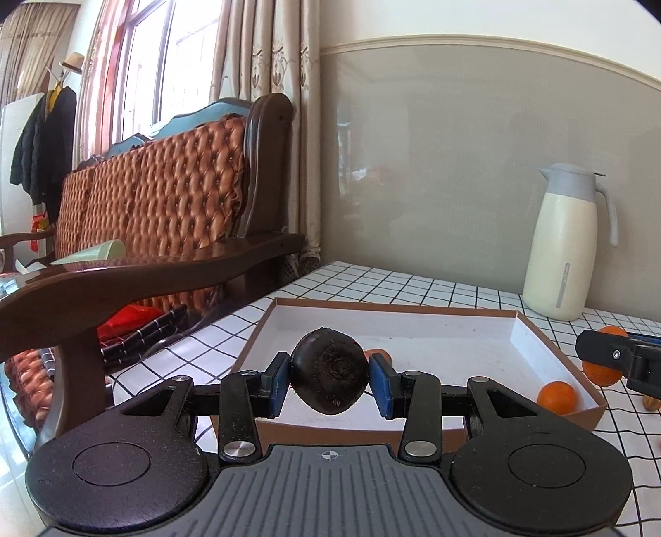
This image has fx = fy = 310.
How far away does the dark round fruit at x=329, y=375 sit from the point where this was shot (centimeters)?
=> 13.5 centimeters
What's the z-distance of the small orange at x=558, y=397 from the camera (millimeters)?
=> 211 millimeters
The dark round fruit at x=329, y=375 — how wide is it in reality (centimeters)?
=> 3.8 centimeters
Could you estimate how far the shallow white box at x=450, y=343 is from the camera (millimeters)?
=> 372 millimeters
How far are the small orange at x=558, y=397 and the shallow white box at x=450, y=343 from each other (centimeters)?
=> 17.2 centimeters
